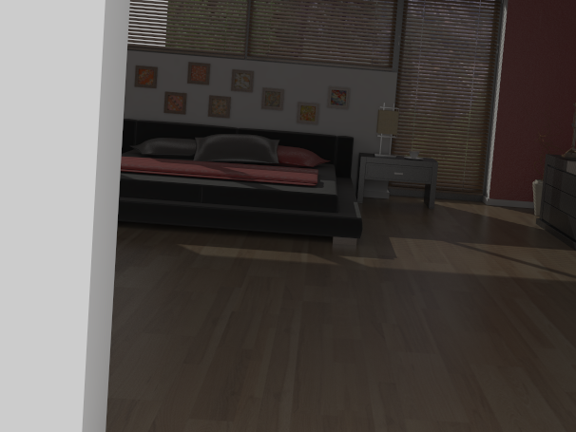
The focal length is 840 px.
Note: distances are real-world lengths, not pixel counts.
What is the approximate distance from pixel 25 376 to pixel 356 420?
1.28 meters

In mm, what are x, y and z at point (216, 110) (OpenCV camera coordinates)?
(-669, -990, 7926)

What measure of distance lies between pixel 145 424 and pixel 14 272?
3.45 ft

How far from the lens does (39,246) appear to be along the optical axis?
1.70 metres

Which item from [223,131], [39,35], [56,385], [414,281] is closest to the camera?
[39,35]

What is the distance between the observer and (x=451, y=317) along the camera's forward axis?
400cm

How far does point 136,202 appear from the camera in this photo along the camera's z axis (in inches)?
221

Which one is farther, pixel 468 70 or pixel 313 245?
pixel 468 70

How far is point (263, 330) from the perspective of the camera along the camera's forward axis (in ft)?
11.9

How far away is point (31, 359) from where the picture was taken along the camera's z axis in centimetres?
174

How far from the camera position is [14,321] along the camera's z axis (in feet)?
5.68

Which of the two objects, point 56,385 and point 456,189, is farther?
point 456,189

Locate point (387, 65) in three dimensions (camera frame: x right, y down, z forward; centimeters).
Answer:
(96, -146, 806)

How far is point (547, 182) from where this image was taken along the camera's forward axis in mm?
6848

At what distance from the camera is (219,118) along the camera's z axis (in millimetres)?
7944

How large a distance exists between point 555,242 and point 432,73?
2496mm

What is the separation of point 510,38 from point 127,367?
19.2 ft

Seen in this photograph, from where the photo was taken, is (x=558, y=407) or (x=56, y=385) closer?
(x=56, y=385)

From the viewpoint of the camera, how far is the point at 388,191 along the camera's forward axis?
8.06 metres

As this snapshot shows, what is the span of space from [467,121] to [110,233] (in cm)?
675

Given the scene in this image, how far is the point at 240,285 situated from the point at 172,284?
1.10 ft

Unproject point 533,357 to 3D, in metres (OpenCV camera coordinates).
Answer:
(1.02, 0.59, 3.47)

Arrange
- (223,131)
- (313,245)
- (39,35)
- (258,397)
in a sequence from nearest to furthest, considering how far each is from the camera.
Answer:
(39,35)
(258,397)
(313,245)
(223,131)
